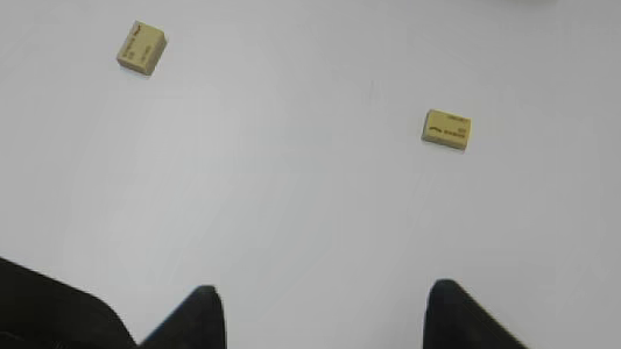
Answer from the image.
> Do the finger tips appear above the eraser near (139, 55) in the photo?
no
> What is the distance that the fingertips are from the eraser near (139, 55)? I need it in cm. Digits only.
33.6
